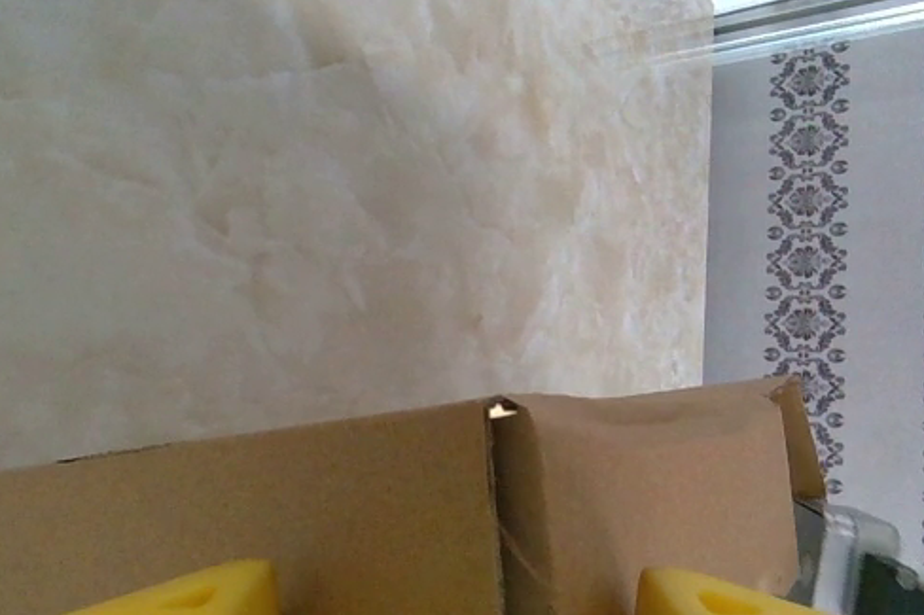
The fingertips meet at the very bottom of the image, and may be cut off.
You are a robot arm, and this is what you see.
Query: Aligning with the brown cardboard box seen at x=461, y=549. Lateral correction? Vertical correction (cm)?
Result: right by 0.0 cm; up by 1.5 cm
